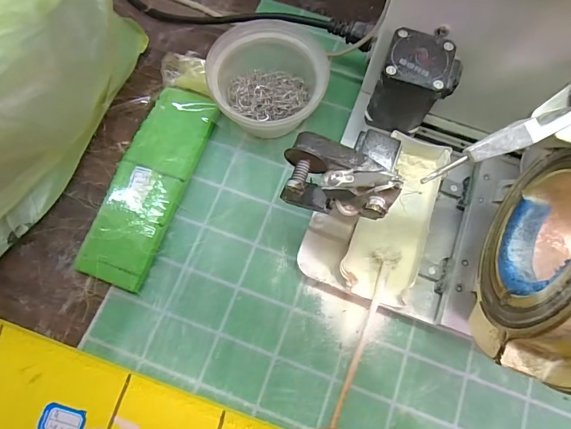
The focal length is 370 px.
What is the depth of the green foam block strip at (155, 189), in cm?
32.1
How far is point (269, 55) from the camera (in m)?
0.299
